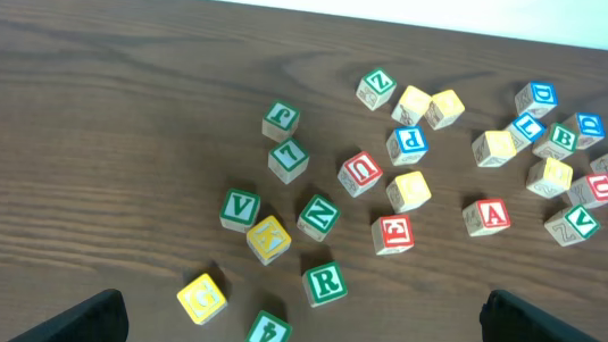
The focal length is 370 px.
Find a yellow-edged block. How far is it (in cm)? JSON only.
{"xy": [201, 298], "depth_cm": 30.4}
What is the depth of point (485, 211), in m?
0.365
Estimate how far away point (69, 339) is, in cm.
7.3
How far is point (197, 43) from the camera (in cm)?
44.5
